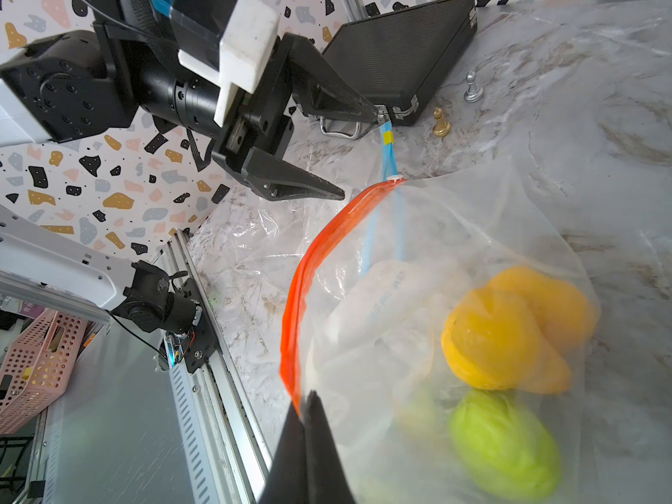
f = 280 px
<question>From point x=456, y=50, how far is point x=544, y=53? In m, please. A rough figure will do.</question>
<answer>0.12 m</answer>
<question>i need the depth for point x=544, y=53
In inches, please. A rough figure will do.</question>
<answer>17 in</answer>
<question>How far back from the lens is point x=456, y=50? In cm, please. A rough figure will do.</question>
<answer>48 cm</answer>
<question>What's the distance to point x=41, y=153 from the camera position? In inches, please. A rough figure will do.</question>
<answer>20 in</answer>
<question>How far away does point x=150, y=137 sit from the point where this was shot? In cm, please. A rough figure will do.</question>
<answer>62 cm</answer>
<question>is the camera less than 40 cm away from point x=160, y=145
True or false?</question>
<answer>false</answer>
